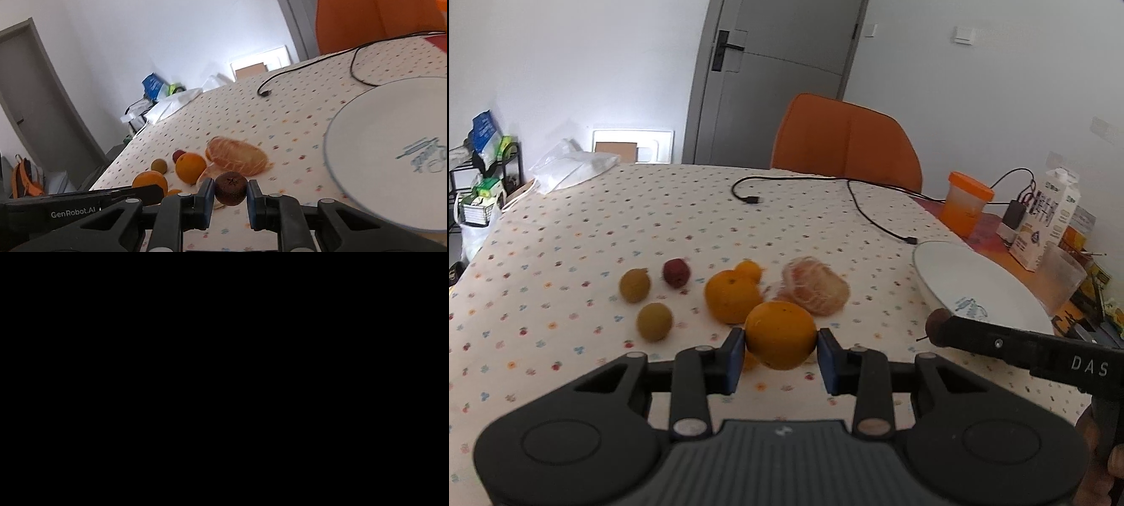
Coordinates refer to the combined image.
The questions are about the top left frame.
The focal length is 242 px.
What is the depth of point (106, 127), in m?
2.550
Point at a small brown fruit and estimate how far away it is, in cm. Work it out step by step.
Location: (230, 188)
Edges: (230, 206), (231, 171)
Size in the image = √((231 - 230)² + (206 - 171)²) = 35 px
True size ≈ 1.9 cm
Depth = focal length × true size / size in the image = 242 × 1.9 / 35 = 13.1 cm
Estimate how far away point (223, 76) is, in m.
1.931
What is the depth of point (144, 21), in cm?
182.7
